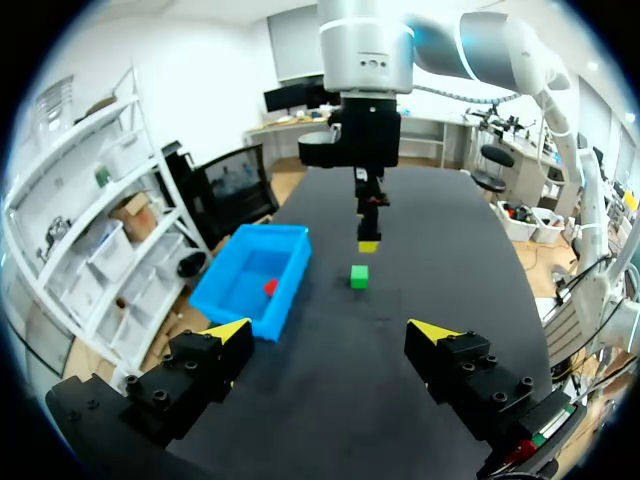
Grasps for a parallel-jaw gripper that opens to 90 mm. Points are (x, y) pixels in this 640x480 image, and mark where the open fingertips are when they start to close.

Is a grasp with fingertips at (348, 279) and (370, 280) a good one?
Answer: Yes

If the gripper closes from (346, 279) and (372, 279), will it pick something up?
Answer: Yes

